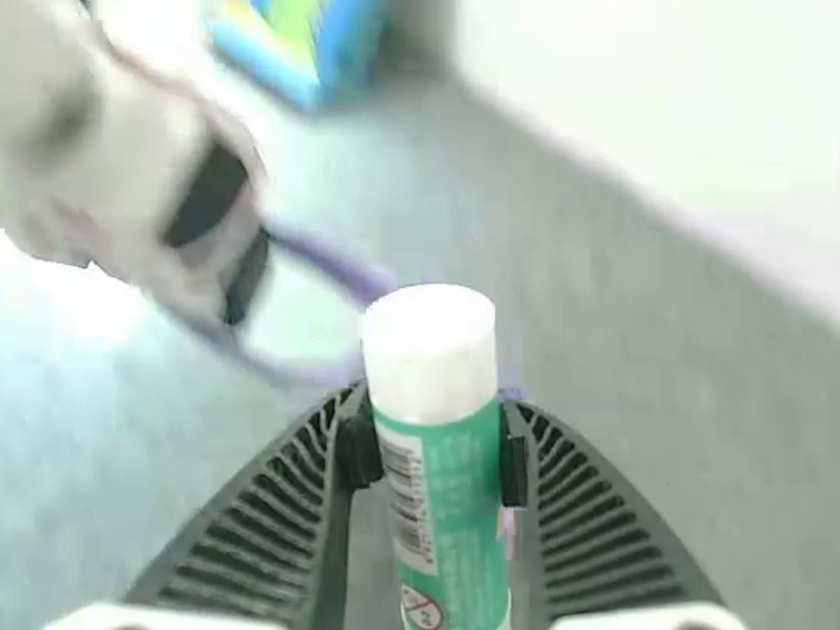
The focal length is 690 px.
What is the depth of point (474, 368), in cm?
11.6
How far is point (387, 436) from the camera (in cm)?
12.1
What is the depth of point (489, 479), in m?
0.126
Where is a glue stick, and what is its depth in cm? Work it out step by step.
Location: (433, 459)
Edges: (385, 475), (498, 469)
Size in pixels = √((498 - 385)² + (475 - 469)²) = 113 px
Real size ≈ 2.0 cm
Depth = focal length × real size / size in pixels = 690 × 2.0 / 113 = 12.2 cm
